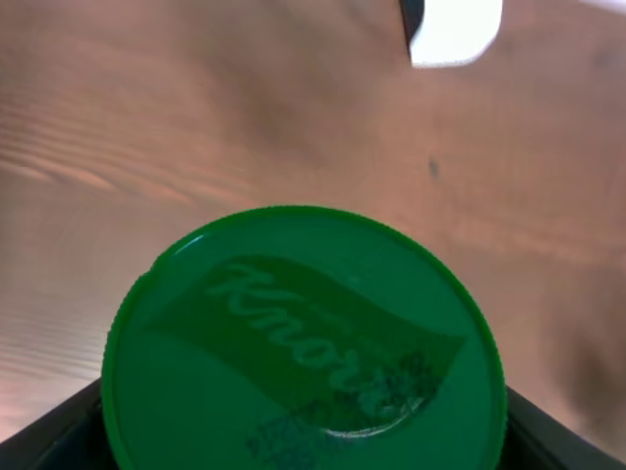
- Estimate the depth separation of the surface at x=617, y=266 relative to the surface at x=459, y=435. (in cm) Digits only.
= 45.7
